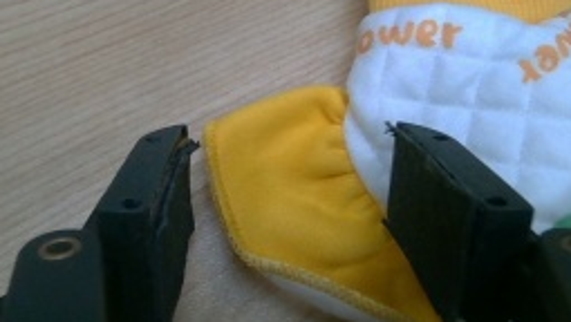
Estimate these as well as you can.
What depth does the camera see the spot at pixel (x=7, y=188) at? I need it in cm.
11.0 cm
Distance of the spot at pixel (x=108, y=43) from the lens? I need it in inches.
5.0 in
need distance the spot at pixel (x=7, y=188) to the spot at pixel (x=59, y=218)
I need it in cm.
1.5 cm
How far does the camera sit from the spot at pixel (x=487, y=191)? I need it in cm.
7.3 cm
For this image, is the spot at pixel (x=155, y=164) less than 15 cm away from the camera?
yep
